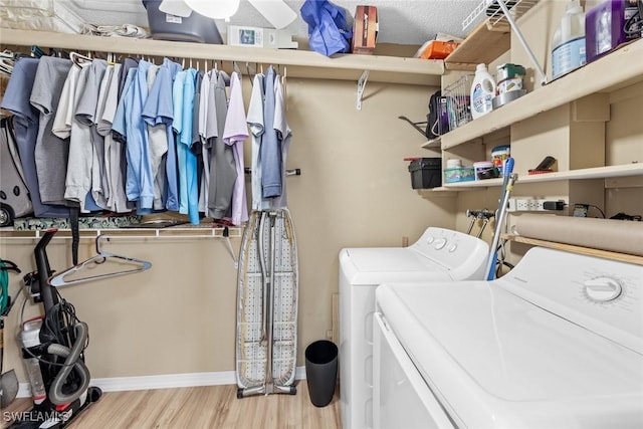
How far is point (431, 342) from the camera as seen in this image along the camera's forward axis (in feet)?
1.99

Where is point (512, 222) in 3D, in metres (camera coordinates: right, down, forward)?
(0.94, 0.04, 1.30)

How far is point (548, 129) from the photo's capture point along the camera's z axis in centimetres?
111

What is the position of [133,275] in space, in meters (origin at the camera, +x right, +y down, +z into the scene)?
(-1.31, 0.43, 1.84)

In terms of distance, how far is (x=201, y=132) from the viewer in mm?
1412

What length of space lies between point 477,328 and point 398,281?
514mm

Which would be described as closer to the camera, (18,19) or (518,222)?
(518,222)

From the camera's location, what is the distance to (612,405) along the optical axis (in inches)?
16.2

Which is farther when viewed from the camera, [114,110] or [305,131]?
[305,131]

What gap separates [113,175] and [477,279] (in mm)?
1892

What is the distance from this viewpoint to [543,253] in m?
0.93

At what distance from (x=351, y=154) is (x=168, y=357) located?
1.97m

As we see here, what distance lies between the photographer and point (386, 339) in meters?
0.84

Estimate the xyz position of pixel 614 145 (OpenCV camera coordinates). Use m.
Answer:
(1.11, -0.26, 1.00)

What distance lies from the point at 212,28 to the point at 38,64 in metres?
0.91

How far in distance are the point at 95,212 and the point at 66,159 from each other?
319mm

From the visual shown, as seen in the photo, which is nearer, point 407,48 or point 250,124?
point 250,124

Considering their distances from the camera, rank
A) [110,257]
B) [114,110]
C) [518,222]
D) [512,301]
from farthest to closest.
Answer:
[110,257], [114,110], [518,222], [512,301]

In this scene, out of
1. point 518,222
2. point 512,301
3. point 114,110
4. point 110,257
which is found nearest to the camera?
point 512,301

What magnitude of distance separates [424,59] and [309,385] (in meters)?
2.24

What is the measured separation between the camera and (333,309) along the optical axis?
1.97 m

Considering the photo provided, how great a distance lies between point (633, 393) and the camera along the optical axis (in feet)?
1.41

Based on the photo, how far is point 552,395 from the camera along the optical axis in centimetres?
43
